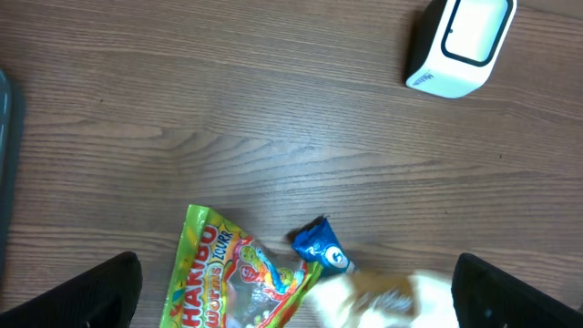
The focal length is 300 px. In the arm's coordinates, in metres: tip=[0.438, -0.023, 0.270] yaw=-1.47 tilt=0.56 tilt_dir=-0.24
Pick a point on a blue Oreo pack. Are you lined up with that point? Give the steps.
Blue Oreo pack: at (316, 246)
Where the gripper would land: (245, 206)
Error right in the picture ≈ 0.082 m
Error up in the picture ≈ -0.045 m
Picture right, in the arm's axes = (cos(yaw), sin(yaw)) = (cos(-1.47), sin(-1.47)) = (0.101, -0.995)
Picture up, in the arm's axes = (-sin(yaw), cos(yaw)) = (0.995, 0.101)
Move = error right * picture right + error up * picture up = 0.082 * (0.101, -0.995) + (-0.045) * (0.995, 0.101) = (-0.036, -0.086) m
Goal = tip + move = (0.438, -0.023) + (-0.036, -0.086) = (0.402, -0.109) m
Distance to move = sqrt((-0.036)^2 + (-0.086)^2) = 0.093 m
Lined up (within 0.02 m)? 0.093 >= 0.02, so no
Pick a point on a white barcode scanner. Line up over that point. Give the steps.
White barcode scanner: at (465, 25)
Where the gripper would land: (245, 206)
Error right in the picture ≈ 0.245 m
Error up in the picture ≈ 0.215 m
Picture right, in the arm's axes = (cos(yaw), sin(yaw)) = (cos(-1.47), sin(-1.47)) = (0.101, -0.995)
Picture up, in the arm's axes = (-sin(yaw), cos(yaw)) = (0.995, 0.101)
Move = error right * picture right + error up * picture up = 0.245 * (0.101, -0.995) + 0.215 * (0.995, 0.101) = (0.239, -0.222) m
Goal = tip + move = (0.438, -0.023) + (0.239, -0.222) = (0.677, -0.245) m
Distance to move = sqrt(0.239^2 + (-0.222)^2) = 0.326 m
Lined up to begin with (within 0.02 m)? 0.326 >= 0.02, so no
